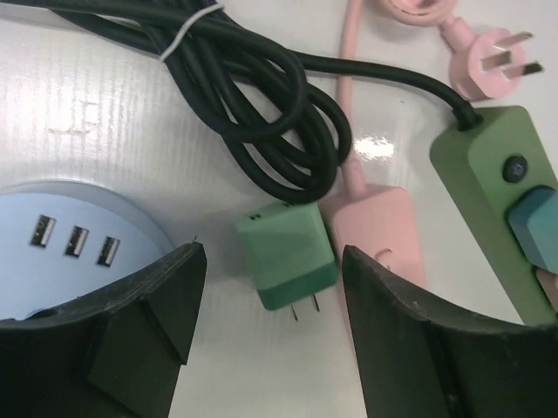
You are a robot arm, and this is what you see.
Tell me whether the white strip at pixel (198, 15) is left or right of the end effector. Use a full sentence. With respect to the fingers, the white strip at pixel (198, 15) is located on the left.
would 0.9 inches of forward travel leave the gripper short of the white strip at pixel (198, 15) Yes.
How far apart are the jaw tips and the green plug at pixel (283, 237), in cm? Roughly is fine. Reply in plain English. Straight-line range from the fingertips to the green plug at pixel (283, 237): 1 centimetre.
